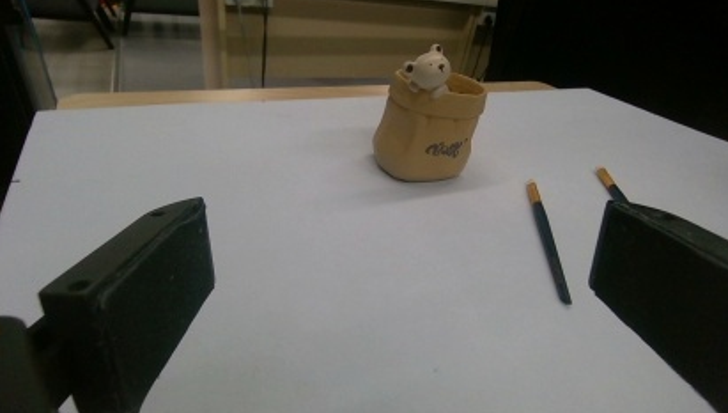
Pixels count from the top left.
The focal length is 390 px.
Estimate how far the surface at <117, 273> lies from the pot at <427, 128> in the physical scene. Roughly is fine. 26 centimeters
What's the distance from my viewpoint to the surface at <691, 268>? Roughly is fine. 7 centimeters
Along the viewing direction, how far away is the chopsticks at <549, 241>? Roughly is fine. 27 centimeters
